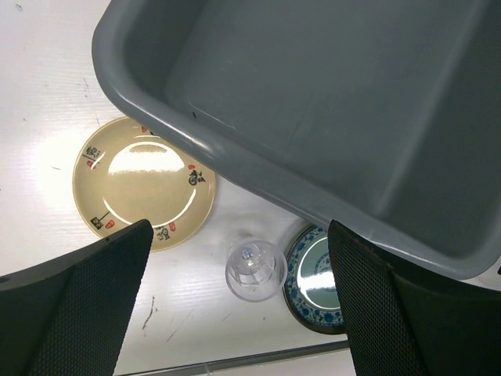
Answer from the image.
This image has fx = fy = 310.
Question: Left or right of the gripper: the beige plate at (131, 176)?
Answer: Left.

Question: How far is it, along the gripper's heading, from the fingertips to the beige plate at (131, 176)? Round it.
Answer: Approximately 15 cm.

